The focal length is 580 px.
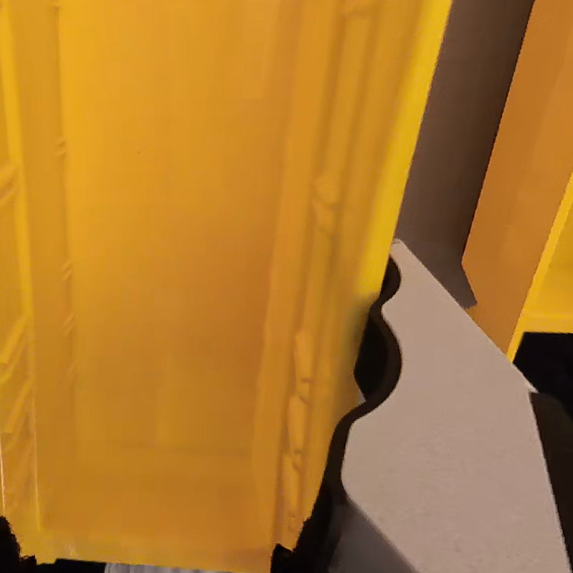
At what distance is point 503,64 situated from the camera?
331 mm

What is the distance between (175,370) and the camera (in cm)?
24.4

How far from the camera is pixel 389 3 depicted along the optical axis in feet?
0.401

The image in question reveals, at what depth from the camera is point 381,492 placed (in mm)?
75

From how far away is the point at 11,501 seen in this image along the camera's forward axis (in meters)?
0.169

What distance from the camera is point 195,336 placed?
0.785 ft

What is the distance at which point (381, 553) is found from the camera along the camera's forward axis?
69 mm
